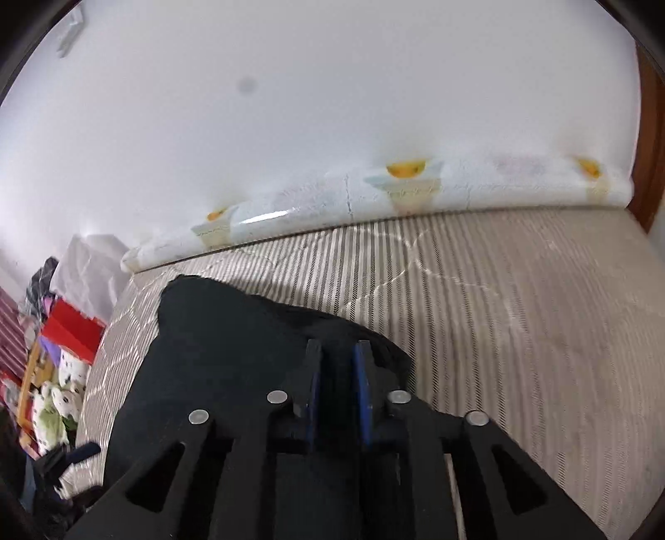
Q: How far is the dark garment at x=233, y=345 from the spot at x=355, y=198 (cm)? Digits only.
A: 19
Q: Distance of the spot at x=335, y=194 from the lens (cm)? Digits only.
A: 27
Q: Is the spot at x=321, y=131 or the dark garment at x=233, y=345 the nearer one?
A: dark garment at x=233, y=345
Q: In this photo, does the spot at x=174, y=393 lie less than 7 centimeters from the point the shot was taken from?
A: no
Q: If I'm looking through this camera, how far away is the spot at x=177, y=307 (cm)? Digits only.
A: 21
Q: Measure how far the spot at x=211, y=242 and the spot at x=321, y=131 are from each other. (in cm) Digits only.
A: 20
Q: Would you say the spot at x=211, y=242 or the spot at x=230, y=350 is farther from the camera?
A: spot at x=211, y=242
